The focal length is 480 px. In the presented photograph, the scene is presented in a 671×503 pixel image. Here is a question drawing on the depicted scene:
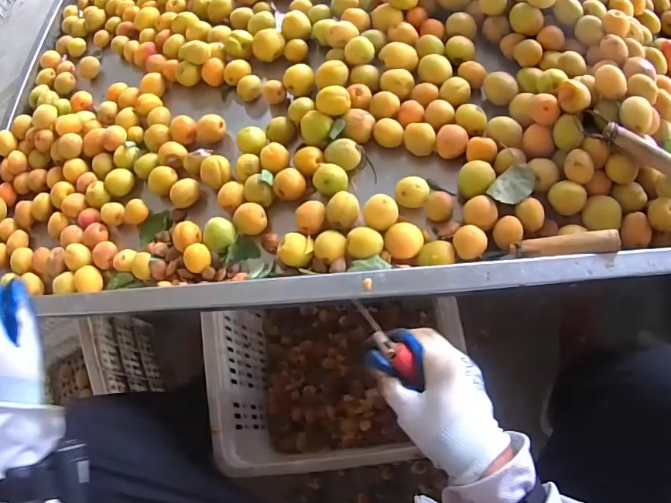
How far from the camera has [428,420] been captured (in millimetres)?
345

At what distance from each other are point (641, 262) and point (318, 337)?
0.586m

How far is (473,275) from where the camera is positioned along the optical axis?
43.6 cm

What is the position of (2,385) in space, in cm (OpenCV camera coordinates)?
(-26.3, 10.4, 29.7)

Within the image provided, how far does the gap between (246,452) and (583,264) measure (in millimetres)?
542

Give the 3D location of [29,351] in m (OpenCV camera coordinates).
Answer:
(-0.249, 0.079, 0.323)

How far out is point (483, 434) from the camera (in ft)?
1.106

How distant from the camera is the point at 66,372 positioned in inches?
37.27

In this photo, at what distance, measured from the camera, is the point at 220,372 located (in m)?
0.646

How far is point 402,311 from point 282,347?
0.228 meters

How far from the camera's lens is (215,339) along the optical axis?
66.6 centimetres

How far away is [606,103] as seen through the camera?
45.7 cm

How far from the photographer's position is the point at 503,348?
2.659ft

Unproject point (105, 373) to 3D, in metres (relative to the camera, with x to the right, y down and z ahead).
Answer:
(-0.385, 0.203, 0.711)

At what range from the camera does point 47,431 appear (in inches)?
13.41
